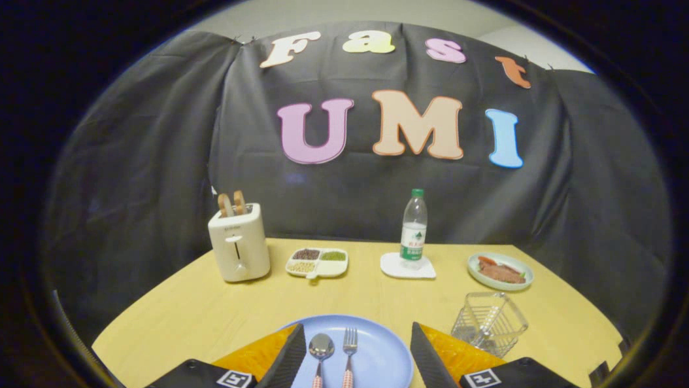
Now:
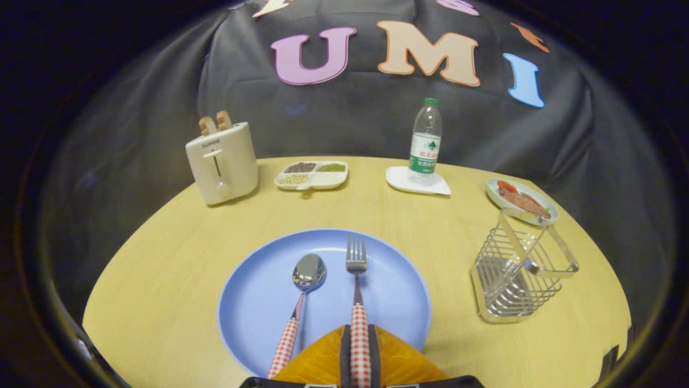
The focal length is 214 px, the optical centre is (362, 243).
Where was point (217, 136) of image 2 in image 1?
[237, 222]
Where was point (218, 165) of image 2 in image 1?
[238, 249]
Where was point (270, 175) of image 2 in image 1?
[281, 258]
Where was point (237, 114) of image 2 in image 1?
[248, 188]
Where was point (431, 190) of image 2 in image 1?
[419, 275]
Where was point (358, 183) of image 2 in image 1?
[357, 271]
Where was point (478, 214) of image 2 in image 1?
[459, 291]
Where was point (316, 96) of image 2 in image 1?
[318, 175]
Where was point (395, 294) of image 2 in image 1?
[388, 364]
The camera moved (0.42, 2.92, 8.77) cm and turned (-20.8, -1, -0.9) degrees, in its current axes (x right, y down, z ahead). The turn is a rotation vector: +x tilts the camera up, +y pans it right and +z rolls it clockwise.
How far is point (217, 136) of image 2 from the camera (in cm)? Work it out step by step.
Match in image 1: (237, 222)
Lens distortion: too large to triangulate
Depth ≈ 27.8 cm
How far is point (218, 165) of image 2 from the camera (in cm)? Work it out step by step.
Match in image 1: (238, 249)
Lens distortion: too large to triangulate
Depth ≈ 31.3 cm
